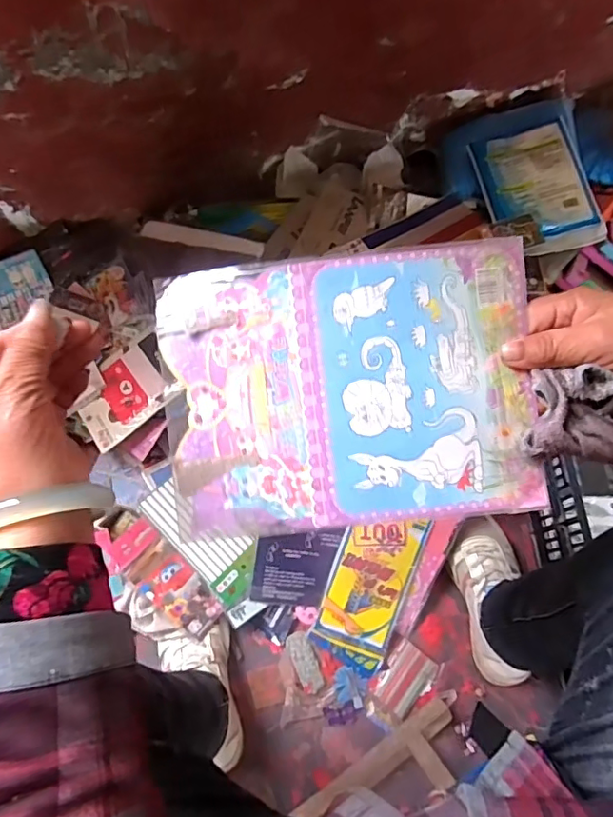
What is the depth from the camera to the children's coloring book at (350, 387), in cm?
34.3
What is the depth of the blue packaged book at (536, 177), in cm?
81.3
